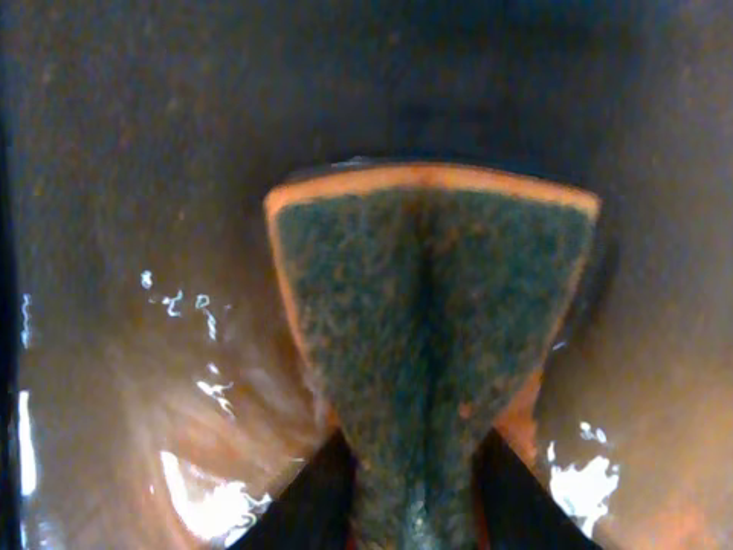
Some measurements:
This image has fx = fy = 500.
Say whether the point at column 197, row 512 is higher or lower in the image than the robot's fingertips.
lower

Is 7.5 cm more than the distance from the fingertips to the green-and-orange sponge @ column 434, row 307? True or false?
true

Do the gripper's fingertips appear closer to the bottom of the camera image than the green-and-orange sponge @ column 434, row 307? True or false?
true

